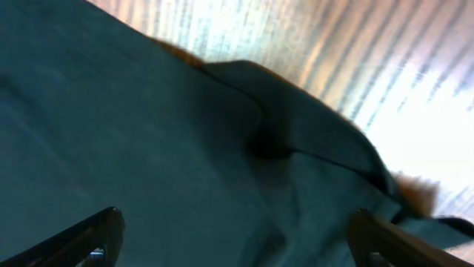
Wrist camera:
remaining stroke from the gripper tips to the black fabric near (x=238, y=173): 7 cm
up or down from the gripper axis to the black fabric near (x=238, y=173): down
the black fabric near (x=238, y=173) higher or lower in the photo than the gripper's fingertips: higher
